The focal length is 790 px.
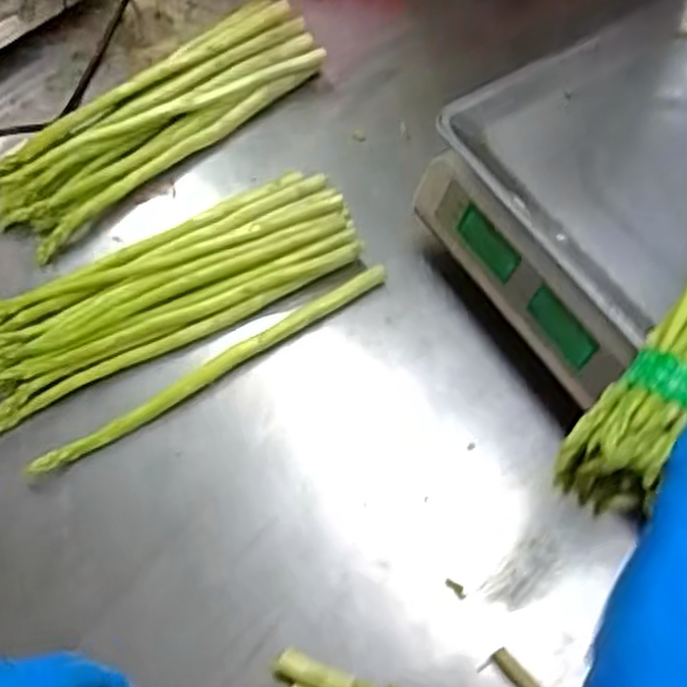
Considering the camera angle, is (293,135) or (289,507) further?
(293,135)

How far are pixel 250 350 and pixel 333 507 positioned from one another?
137mm

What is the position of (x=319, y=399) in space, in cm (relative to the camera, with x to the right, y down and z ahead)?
(-1.8, 4.2, 57.2)

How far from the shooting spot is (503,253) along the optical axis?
1.824 feet

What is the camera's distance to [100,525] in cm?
52.7

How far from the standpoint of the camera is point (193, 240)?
2.040 ft

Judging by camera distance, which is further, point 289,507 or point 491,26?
point 491,26

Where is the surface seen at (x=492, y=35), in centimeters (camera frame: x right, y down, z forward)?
(14.7, -30.2, 83.1)

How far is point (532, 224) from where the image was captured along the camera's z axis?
529 millimetres

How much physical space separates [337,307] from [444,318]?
83 millimetres

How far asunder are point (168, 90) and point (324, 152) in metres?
0.14

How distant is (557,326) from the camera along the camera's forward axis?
0.54 metres

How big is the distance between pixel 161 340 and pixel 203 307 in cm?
4.0

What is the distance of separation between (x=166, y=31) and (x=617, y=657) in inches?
27.71

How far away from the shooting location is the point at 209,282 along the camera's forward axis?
60.4 cm

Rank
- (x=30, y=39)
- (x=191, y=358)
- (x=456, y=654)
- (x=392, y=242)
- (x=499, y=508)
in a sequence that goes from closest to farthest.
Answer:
(x=456, y=654), (x=499, y=508), (x=191, y=358), (x=392, y=242), (x=30, y=39)

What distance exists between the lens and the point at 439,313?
0.62 m

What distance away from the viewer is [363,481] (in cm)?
54.5

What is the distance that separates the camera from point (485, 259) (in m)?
0.57

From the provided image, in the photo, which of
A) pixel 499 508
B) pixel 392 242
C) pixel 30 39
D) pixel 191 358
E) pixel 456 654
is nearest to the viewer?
pixel 456 654

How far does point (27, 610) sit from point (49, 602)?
1.5 cm

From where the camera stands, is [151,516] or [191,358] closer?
[151,516]

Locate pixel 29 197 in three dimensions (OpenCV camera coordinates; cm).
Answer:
(-25.1, -11.3, 64.1)
